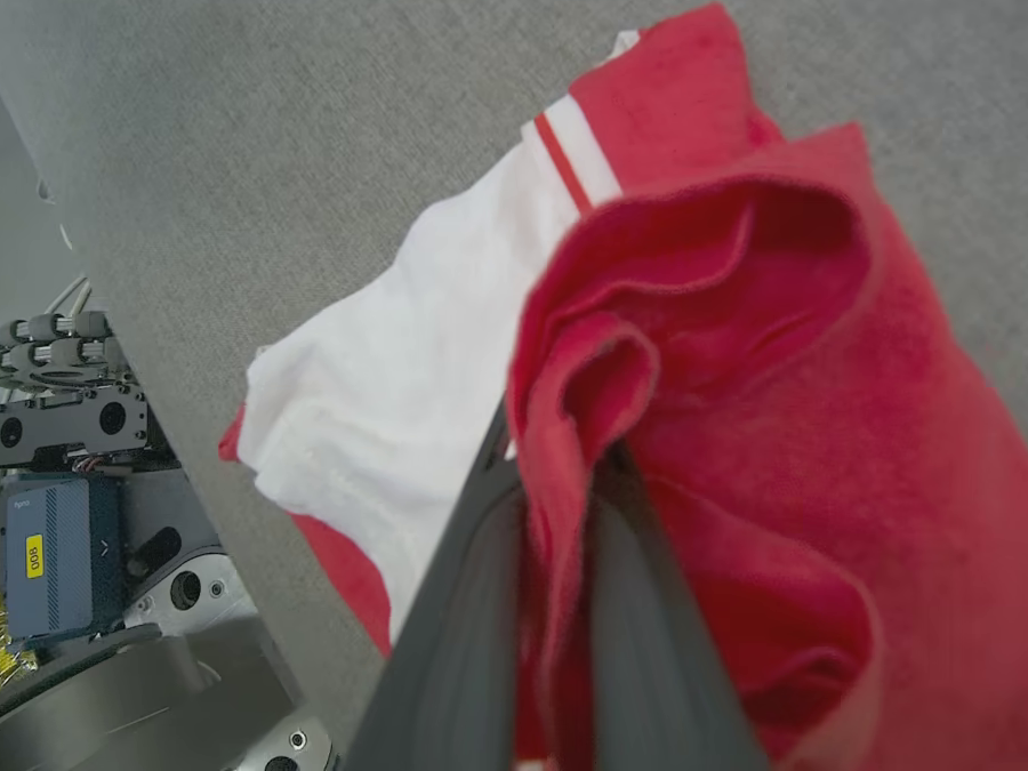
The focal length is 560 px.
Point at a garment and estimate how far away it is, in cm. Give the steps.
Location: (356, 432)
Edge pixels: (301, 530), (697, 9)
Span in pixels = √((697 - 301)² + (530 - 9)²) = 654 px
True span ≈ 17.8 cm
Distance = focal length · true span / span in pixels = 560 · 17.8 / 654 = 15.2 cm
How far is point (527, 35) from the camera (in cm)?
16.8
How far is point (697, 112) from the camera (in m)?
0.138
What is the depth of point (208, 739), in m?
0.295
